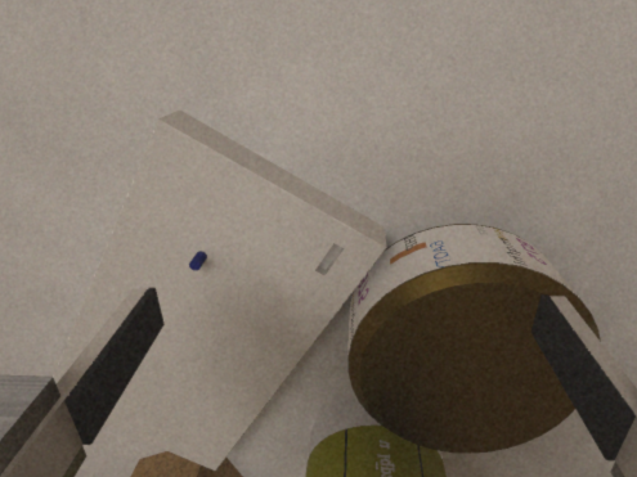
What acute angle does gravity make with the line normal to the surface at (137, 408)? 0 deg
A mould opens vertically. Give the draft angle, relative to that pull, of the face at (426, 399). 90 deg
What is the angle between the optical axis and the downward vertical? 29 deg
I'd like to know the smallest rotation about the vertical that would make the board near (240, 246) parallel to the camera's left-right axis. 60 deg
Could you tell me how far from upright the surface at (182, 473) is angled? 0 deg
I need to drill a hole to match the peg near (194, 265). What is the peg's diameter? 0.4cm
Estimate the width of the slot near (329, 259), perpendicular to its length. 0.4cm
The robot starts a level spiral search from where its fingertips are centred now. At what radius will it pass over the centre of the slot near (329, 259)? 1.3cm
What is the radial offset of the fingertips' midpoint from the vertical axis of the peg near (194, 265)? 5.4cm
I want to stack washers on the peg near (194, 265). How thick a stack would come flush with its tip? 0.6cm
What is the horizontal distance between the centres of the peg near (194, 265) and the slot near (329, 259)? 4.6cm
